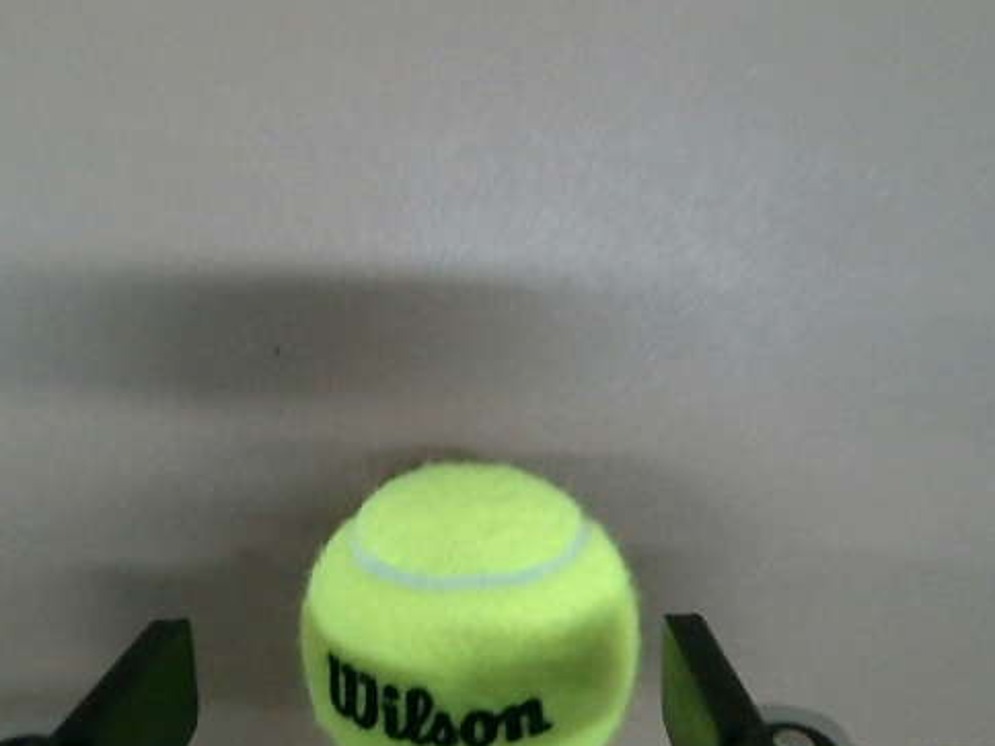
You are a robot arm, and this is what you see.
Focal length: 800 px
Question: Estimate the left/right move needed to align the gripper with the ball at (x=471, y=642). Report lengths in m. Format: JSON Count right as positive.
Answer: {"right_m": 0.009}

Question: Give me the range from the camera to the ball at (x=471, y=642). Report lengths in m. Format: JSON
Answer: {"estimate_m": 0.136}

